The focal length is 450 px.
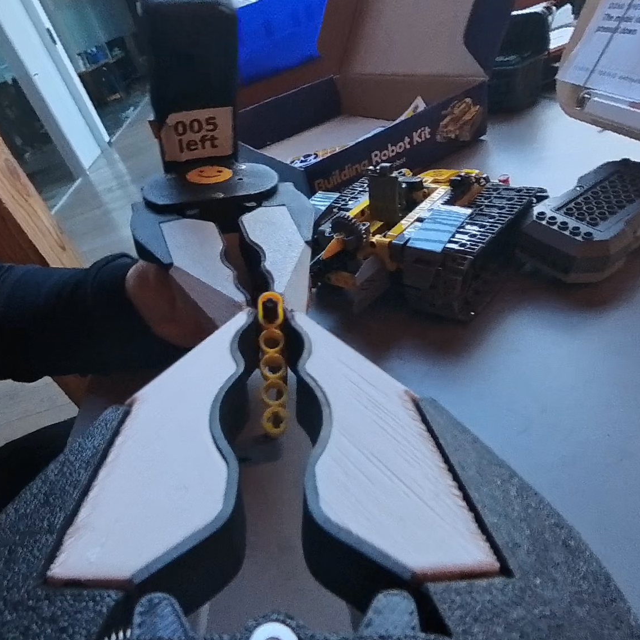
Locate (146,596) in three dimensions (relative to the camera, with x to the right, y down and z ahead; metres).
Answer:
(-0.024, 0.038, 0.057)

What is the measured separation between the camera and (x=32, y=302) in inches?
13.87

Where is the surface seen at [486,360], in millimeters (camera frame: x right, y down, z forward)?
(99, 27, 286)

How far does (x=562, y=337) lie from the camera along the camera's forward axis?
0.29 meters

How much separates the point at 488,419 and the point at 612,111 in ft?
0.76

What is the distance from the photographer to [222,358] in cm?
10.7

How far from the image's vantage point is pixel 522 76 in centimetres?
56.0

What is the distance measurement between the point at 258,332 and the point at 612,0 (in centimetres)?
39.8

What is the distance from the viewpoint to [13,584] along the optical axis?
0.05 metres

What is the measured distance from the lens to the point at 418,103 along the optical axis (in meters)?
0.62

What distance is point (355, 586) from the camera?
0.222 ft

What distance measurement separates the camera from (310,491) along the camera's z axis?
7.4cm

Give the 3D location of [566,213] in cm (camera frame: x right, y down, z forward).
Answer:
(15.5, -6.5, 31.7)

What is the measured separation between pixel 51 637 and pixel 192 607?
0.074 feet

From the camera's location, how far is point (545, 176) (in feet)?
1.47
